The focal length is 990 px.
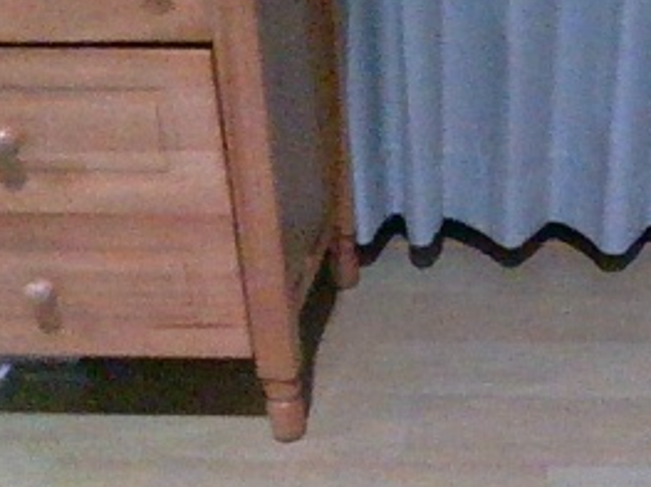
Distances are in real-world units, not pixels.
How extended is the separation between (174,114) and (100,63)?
6.9cm

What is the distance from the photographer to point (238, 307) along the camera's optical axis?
0.912 metres

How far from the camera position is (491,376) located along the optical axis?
3.698 feet

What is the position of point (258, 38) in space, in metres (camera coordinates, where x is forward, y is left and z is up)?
(0.855, 0.051, 0.165)

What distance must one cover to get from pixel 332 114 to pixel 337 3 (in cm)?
11.9

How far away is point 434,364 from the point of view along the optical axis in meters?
1.157

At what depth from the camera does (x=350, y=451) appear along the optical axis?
1028mm

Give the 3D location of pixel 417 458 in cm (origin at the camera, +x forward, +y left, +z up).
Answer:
(100.3, -9.3, -22.2)

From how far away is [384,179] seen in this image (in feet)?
4.010

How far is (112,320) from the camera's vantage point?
930mm

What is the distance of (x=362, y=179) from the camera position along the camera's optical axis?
122.3 centimetres

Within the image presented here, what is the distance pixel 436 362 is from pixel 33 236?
474 millimetres

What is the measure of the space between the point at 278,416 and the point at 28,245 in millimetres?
272

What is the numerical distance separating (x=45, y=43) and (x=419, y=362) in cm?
53.4

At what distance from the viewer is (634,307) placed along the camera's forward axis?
1.240 metres

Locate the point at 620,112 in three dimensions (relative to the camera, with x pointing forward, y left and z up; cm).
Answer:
(110.8, -33.3, 15.0)

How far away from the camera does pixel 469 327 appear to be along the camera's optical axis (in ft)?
4.014
